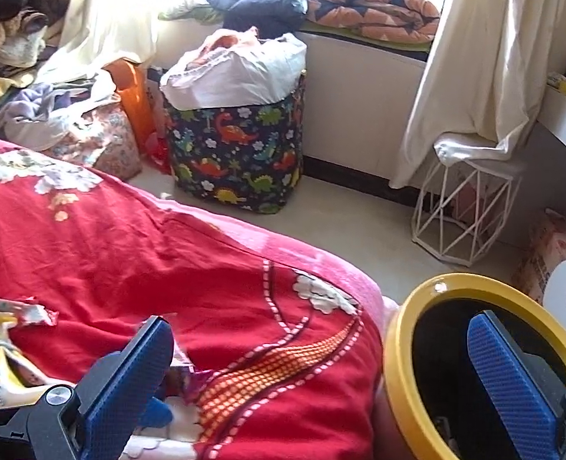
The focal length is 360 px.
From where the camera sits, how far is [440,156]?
1125 mm

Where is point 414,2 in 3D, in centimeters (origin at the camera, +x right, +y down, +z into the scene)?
(49.1, -88.1, 113.4)

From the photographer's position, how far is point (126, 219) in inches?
15.41

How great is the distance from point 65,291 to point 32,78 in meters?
1.47

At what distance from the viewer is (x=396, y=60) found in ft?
4.14

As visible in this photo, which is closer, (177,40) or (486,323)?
(486,323)

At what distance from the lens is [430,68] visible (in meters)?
1.08

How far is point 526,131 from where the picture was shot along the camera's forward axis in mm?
1094

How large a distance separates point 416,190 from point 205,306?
1.31 meters

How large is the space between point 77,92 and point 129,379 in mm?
1425

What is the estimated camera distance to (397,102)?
4.405 ft

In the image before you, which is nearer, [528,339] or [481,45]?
[528,339]

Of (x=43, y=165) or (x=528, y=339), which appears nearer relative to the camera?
(x=528, y=339)

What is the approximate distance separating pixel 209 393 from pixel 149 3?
5.580 feet

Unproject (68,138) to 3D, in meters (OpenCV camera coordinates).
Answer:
(-0.779, -0.321, 1.114)

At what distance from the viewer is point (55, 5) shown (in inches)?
47.75

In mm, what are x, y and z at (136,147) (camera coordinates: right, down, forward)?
(-661, -364, 1511)

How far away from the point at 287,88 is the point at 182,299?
978 mm

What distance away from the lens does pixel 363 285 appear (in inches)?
16.92

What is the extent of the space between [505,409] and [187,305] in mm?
298

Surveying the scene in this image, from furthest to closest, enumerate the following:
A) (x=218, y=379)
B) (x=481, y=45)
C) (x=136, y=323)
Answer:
(x=481, y=45) → (x=136, y=323) → (x=218, y=379)

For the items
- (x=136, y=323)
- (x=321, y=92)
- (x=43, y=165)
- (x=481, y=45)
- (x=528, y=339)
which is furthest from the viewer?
(x=321, y=92)

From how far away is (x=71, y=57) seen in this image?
128.7 cm
